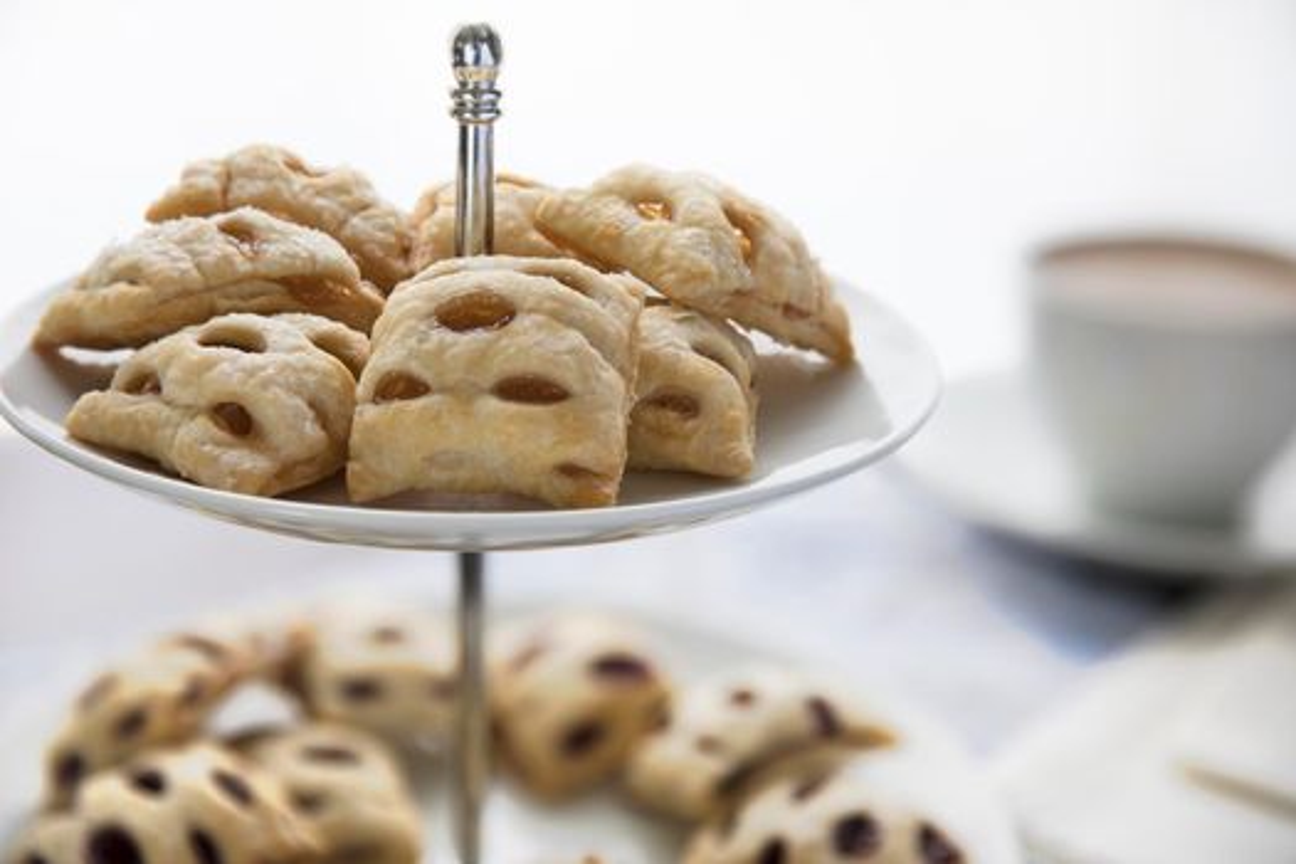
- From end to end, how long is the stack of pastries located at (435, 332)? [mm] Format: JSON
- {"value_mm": 161}
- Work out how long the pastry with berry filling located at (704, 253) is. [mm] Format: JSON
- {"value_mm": 67}
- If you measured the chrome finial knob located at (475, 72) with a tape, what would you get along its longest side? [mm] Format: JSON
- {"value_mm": 20}
